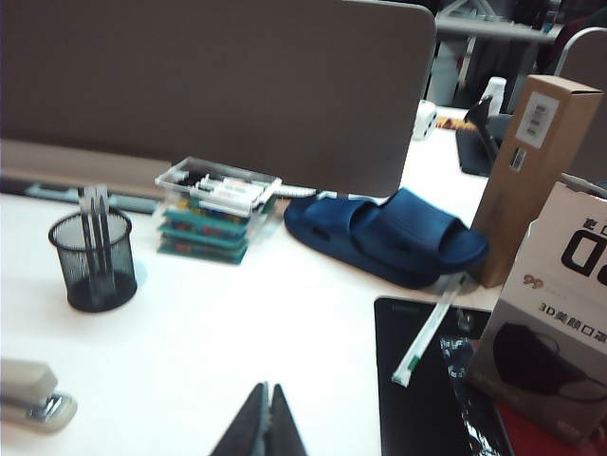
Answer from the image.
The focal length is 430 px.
fingertip centering move for the stapler near (32, 404): Left 261 mm, down 281 mm
